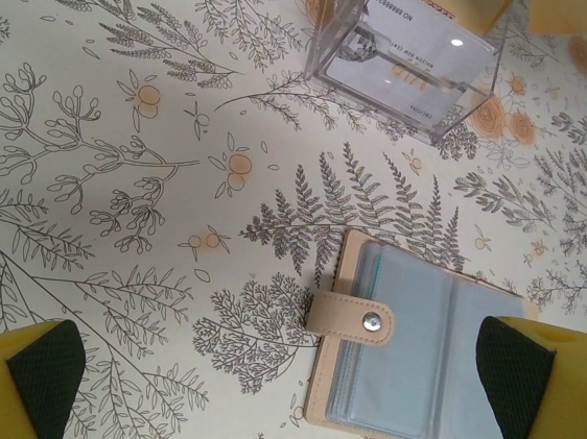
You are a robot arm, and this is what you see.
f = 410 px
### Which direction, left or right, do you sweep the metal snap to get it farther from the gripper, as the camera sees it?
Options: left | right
right

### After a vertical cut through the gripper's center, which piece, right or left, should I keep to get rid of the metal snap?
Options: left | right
left

